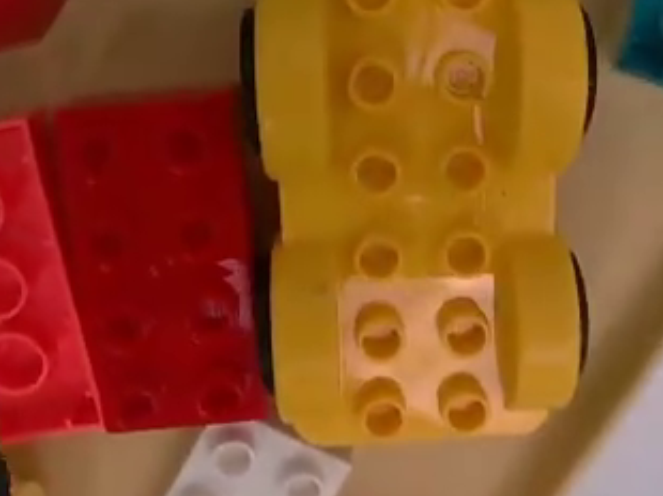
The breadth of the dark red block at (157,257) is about 1.3 in.
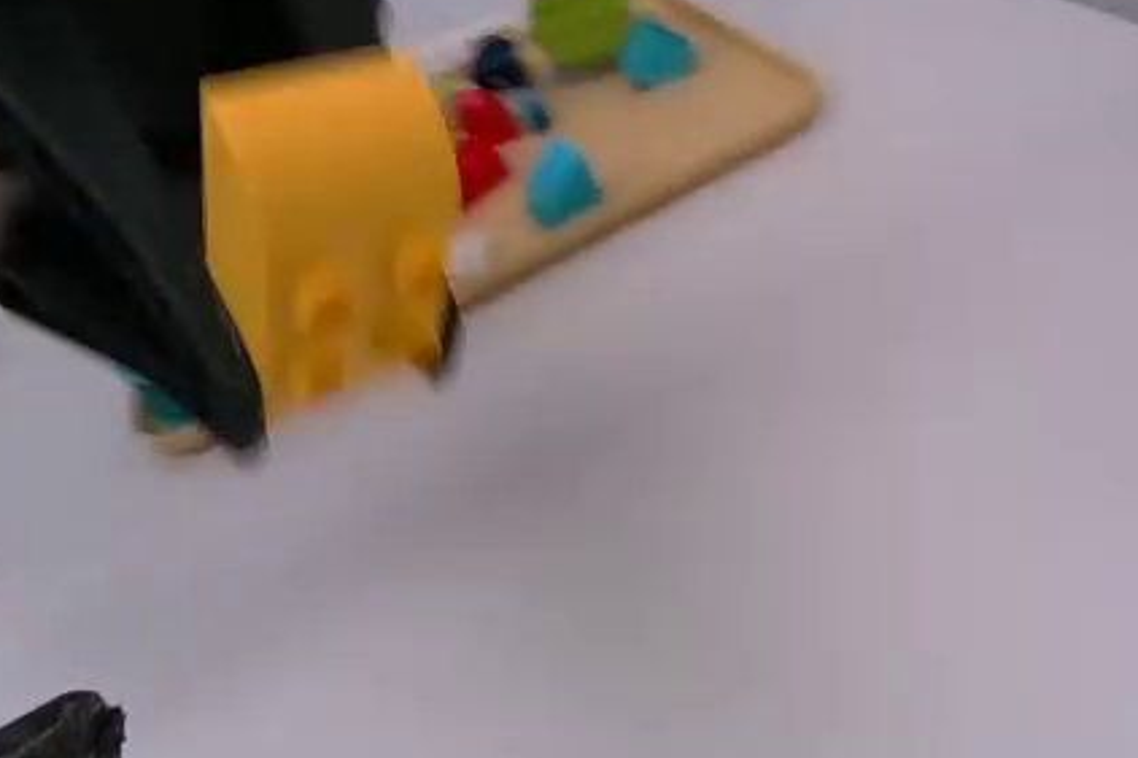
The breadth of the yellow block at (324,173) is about 1.5 in.
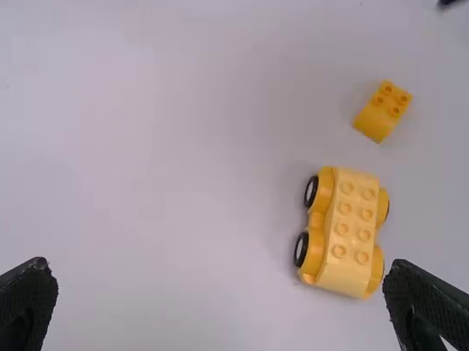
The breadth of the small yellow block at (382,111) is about 1.3 in.
